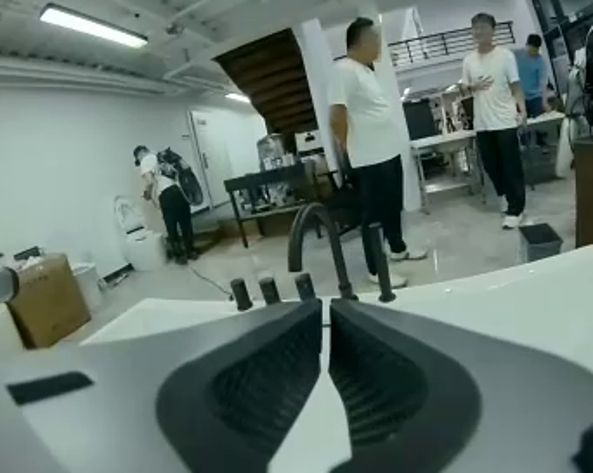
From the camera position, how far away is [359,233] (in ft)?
9.240

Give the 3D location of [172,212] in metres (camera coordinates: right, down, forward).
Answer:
(-1.620, -0.268, 3.312)

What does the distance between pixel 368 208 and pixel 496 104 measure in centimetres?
138.4

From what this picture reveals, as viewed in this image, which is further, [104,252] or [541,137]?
[104,252]

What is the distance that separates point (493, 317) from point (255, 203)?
3.484m

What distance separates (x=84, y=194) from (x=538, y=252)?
14.656ft

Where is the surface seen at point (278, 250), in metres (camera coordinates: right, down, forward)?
(-0.205, 0.159, 3.010)

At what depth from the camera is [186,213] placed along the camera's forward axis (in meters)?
3.435

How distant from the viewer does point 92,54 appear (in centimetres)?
252.6

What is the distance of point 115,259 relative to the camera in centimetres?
337.9

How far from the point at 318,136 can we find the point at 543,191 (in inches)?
127.49

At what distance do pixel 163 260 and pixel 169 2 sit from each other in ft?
10.520

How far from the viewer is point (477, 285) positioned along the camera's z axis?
58.7 centimetres

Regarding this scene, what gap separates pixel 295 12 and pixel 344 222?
2.735 metres

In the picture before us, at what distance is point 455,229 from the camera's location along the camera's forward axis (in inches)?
84.13

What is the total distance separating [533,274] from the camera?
525 millimetres

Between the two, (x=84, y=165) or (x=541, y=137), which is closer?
(x=541, y=137)

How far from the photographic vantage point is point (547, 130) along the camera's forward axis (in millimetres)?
2076

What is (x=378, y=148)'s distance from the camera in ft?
4.655

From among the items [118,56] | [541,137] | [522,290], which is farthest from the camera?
[118,56]

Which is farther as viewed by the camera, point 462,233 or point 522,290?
point 462,233

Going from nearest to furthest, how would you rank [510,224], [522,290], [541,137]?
[522,290], [510,224], [541,137]

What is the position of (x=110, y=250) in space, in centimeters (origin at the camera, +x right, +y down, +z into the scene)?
(-253.5, 29.1, 330.7)
